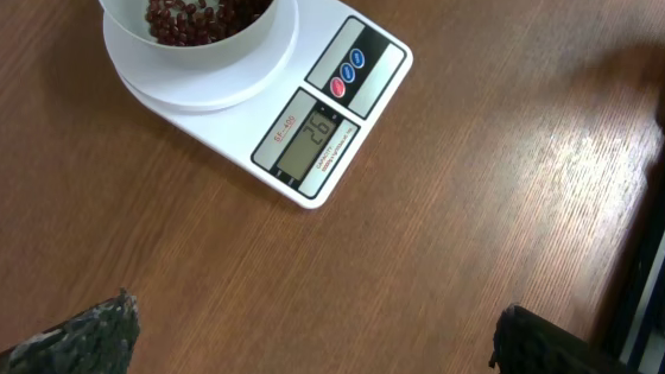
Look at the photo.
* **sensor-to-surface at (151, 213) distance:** 287 mm
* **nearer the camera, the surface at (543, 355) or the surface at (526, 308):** the surface at (543, 355)
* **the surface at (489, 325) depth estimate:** 283 mm
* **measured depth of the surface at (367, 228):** 293 mm
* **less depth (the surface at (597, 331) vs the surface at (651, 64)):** the surface at (597, 331)
